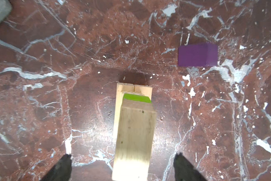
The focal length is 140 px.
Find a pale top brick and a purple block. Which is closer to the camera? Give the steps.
Pale top brick: at (134, 138), depth ≈ 11.4 cm
Purple block: at (197, 55), depth ≈ 19.5 cm
Comparison: 11.4 < 19.5
Closer to the camera: pale top brick
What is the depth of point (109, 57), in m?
0.229
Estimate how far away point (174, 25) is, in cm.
21.6
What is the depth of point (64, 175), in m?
0.082
